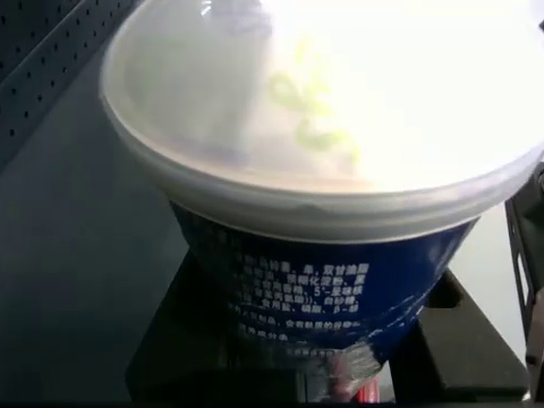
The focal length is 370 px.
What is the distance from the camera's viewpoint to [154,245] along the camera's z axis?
0.927ft

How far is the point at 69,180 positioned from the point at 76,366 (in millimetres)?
165

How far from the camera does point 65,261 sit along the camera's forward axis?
27.1cm

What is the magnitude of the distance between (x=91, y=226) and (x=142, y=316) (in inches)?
3.66

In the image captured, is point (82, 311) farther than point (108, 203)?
No

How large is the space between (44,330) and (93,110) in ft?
0.789

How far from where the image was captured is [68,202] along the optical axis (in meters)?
0.308

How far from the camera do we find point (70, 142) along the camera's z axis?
1.175 ft

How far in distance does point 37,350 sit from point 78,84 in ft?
1.001

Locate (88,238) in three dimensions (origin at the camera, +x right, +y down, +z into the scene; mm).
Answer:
(-141, 27, 285)

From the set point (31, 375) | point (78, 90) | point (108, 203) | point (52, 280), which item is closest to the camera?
point (31, 375)

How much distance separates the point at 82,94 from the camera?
0.413 metres

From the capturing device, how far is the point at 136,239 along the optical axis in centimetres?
28.5

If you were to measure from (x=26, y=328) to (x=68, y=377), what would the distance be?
0.154 feet

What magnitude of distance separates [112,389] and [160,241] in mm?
105

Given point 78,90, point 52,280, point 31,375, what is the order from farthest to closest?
1. point 78,90
2. point 52,280
3. point 31,375

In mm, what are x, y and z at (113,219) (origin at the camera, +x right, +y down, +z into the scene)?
(-127, 13, 298)

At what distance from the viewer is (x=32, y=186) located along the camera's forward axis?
1.045 ft

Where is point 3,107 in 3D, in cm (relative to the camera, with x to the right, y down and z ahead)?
(-22.9, -8.3, 31.9)

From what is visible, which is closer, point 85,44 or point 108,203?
point 108,203

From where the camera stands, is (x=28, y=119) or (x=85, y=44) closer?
(x=28, y=119)

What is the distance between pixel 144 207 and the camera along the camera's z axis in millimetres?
306

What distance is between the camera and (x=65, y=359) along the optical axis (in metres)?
0.229
